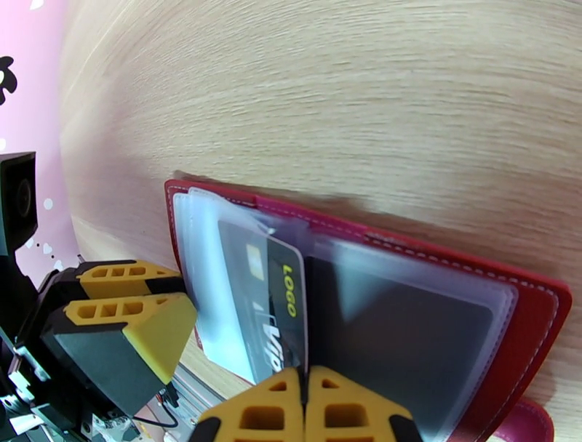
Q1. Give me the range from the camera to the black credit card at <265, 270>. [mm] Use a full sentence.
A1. The black credit card at <265, 270> appears at a camera distance of 97 mm.

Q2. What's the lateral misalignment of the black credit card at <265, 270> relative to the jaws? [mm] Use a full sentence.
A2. Relative to the jaws, the side-to-side position of the black credit card at <265, 270> is 14 mm left.

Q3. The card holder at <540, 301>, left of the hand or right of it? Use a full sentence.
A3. For alignment with the card holder at <540, 301>, the direction of travel is right.

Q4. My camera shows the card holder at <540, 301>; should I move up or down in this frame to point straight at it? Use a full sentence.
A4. In this camera frame, the fingers aim at the card holder at <540, 301> once they move up.

